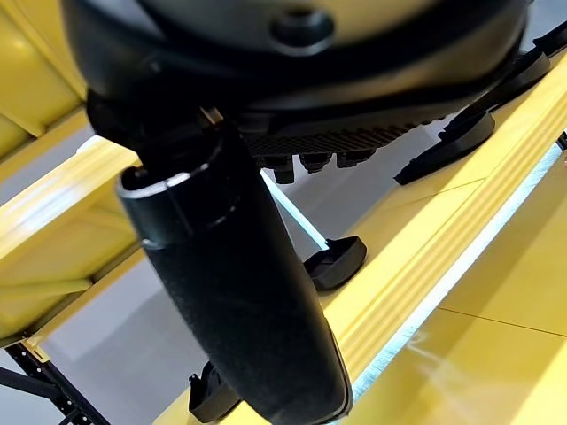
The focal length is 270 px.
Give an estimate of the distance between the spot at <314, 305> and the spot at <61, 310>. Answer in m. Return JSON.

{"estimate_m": 0.837}

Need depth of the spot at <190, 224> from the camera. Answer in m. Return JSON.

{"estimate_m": 0.060}

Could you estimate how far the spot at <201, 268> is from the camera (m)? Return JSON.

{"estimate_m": 0.064}

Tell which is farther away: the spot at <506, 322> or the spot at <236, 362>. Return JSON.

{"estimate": "spot at <506, 322>"}

